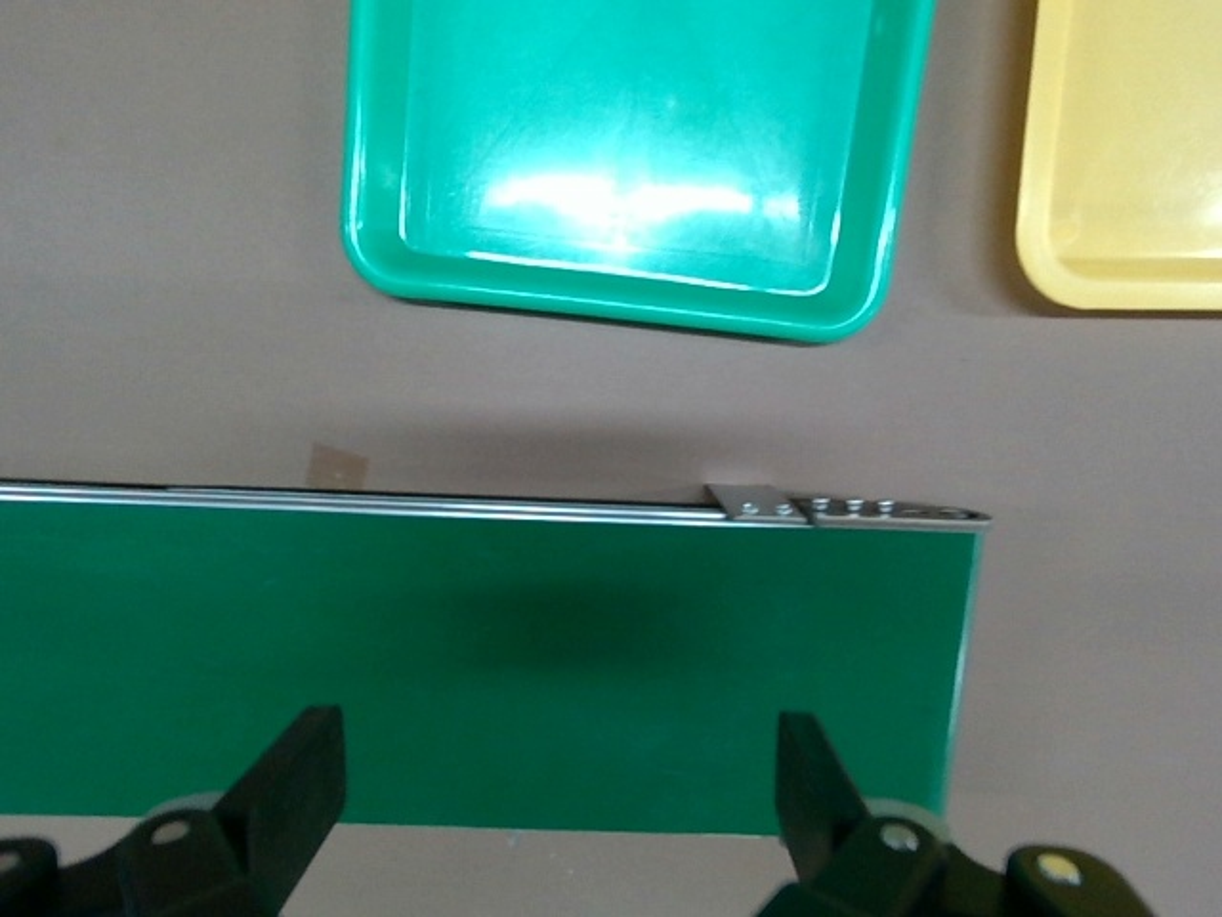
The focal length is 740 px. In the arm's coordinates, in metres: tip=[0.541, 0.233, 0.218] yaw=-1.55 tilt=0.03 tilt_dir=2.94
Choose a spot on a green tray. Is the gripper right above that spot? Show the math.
Green tray: pixel (684, 163)
Going straight down, the gripper lands at: (589, 549)
Gap right in the image ≈ 0.046 m
Gap up in the image ≈ 0.172 m
Image right, in the arm's axes = (cos(yaw), sin(yaw)) = (cos(-1.55), sin(-1.55)) = (0.021, -1.000)
Image up, in the arm's axes = (-sin(yaw), cos(yaw)) = (1.000, 0.021)
Move = gap right × image right + gap up × image up = 0.046 × (0.021, -1.000) + 0.172 × (1.000, 0.021) = (0.173, -0.042) m
Goal = tip + move = (0.541, 0.233) + (0.173, -0.042) = (0.714, 0.191) m
Length of the move = √(0.173² + (-0.042)²) = 0.178 m
Lined up (within 0.02 m)? 0.178 ≥ 0.02, so no
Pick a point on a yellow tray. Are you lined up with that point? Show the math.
Yellow tray: pixel (1121, 153)
Going straight down, the gripper lands at: (589, 549)
Gap right in the image ≈ 0.254 m
Gap up in the image ≈ 0.175 m
Image right, in the arm's axes = (cos(yaw), sin(yaw)) = (cos(-1.55), sin(-1.55)) = (0.021, -1.000)
Image up, in the arm's axes = (-sin(yaw), cos(yaw)) = (1.000, 0.021)
Move = gap right × image right + gap up × image up = 0.254 × (0.021, -1.000) + 0.175 × (1.000, 0.021) = (0.180, -0.250) m
Goal = tip + move = (0.541, 0.233) + (0.180, -0.250) = (0.721, -0.017) m
Length of the move = √(0.180² + (-0.250)²) = 0.308 m
Lined up (within 0.02 m)? 0.308 ≥ 0.02, so no
